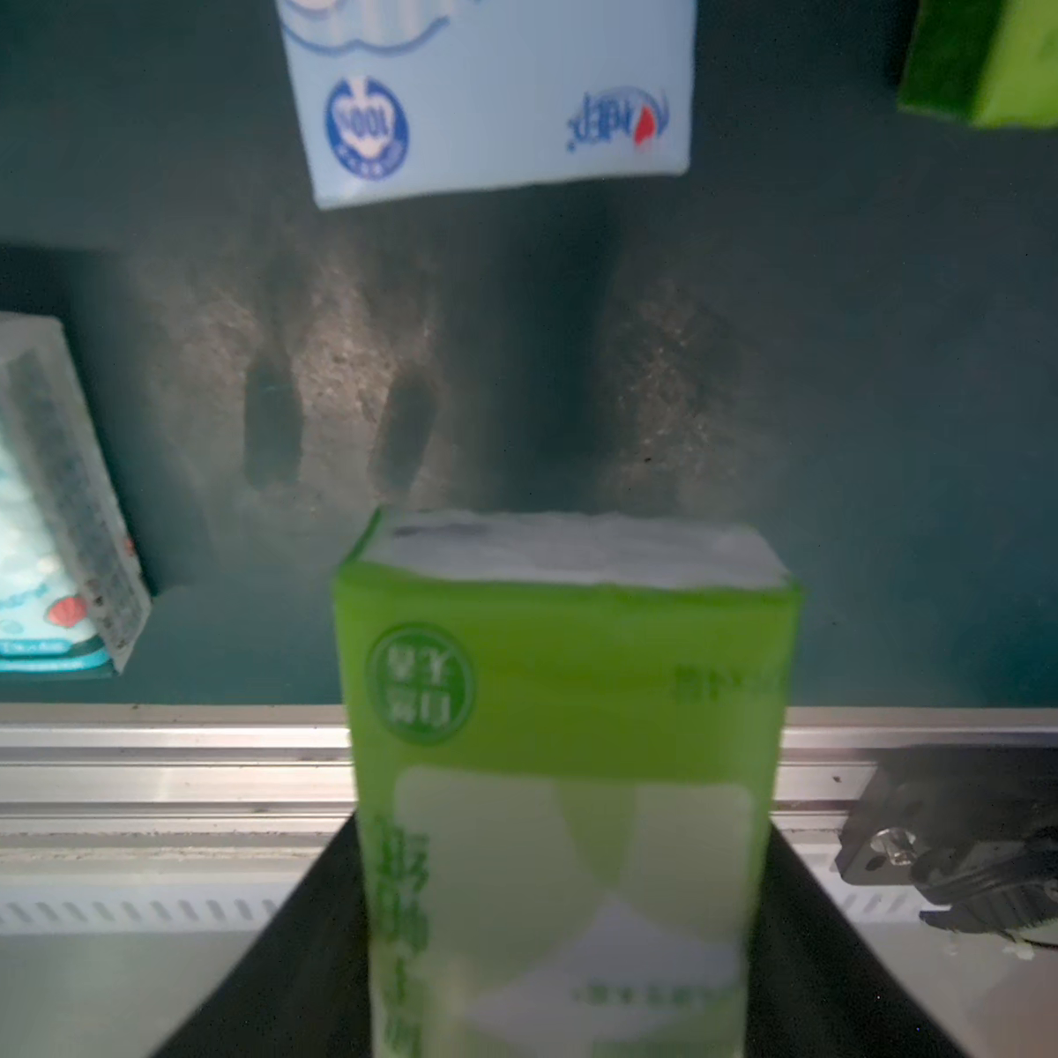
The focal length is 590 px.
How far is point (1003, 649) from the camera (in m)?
0.176
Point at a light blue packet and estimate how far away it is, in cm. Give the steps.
Pixel: (443, 93)
Opposite edges: (296, 104), (690, 104)
Size in pixels = 690 - 296 = 394 px
Actual size ≈ 5.4 cm
Depth = focal length × actual size / size in pixels = 590 × 5.4 / 394 = 8.1 cm
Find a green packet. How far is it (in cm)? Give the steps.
Pixel: (567, 655)
Opposite edges: (358, 784), (772, 784)
Size in pixels = 772 - 358 = 414 px
Actual size ≈ 4.5 cm
Depth = focal length × actual size / size in pixels = 590 × 4.5 / 414 = 6.4 cm
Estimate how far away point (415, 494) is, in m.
0.140
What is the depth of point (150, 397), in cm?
12.5
